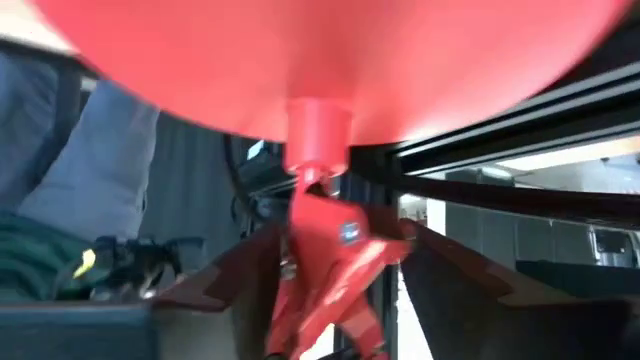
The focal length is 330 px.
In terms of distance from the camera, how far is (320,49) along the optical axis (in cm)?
8.2

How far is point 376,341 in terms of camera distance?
0.096 metres

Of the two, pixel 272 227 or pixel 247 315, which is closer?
pixel 247 315

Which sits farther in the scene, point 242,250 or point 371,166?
point 371,166

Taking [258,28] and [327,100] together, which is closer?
[258,28]

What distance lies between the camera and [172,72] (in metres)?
0.097

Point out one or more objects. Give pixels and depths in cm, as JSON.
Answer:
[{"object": "big red shade", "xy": [320, 50], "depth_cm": 8.2}]

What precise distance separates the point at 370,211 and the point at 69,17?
0.295 ft

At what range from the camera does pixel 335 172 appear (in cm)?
10.7

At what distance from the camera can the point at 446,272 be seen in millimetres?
75

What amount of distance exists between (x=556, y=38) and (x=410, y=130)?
0.053 m

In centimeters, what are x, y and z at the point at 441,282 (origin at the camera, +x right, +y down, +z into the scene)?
(2.9, 2.4, 7.7)

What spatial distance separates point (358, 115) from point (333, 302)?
0.061m

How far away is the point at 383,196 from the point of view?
19.2cm

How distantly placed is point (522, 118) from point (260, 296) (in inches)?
4.62

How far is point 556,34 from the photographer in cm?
7.2

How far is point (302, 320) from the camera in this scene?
0.304 ft

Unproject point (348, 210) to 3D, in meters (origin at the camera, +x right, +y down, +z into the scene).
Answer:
(0.008, 0.008, 0.090)
